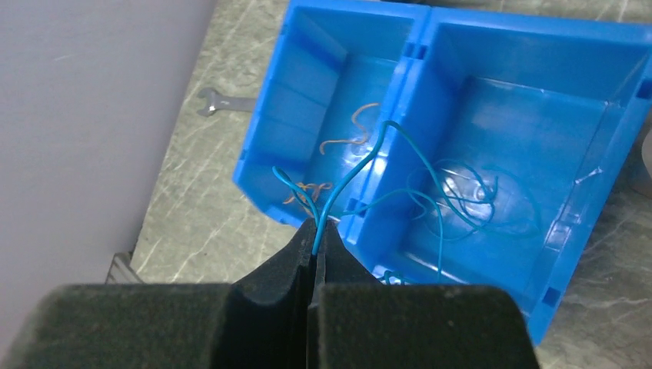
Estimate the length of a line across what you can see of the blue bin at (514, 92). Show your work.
Physical span ≈ 30.1 cm
Edges: (276, 47), (609, 191)
Apparent span = √((609 - 276)² + (191 - 47)²) = 363 px
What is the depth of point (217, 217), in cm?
53.1
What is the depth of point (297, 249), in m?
0.103
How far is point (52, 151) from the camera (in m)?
0.514
